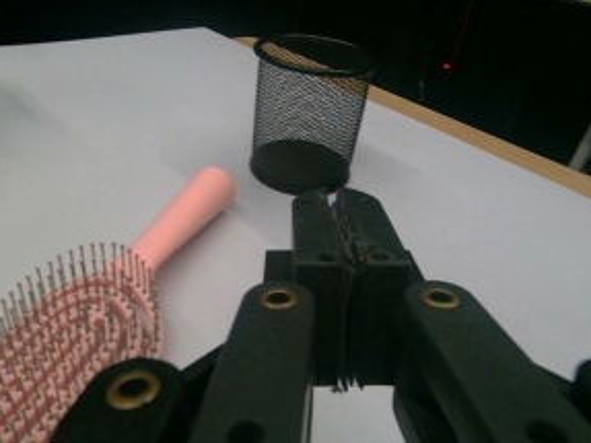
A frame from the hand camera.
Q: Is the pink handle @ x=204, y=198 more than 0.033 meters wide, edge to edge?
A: No.
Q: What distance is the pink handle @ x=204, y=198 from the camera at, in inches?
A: About 10.9 inches from the camera.
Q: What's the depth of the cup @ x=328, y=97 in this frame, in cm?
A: Depth: 30.2 centimeters.
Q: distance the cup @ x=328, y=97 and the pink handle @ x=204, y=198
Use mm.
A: I'd say 106 millimeters.
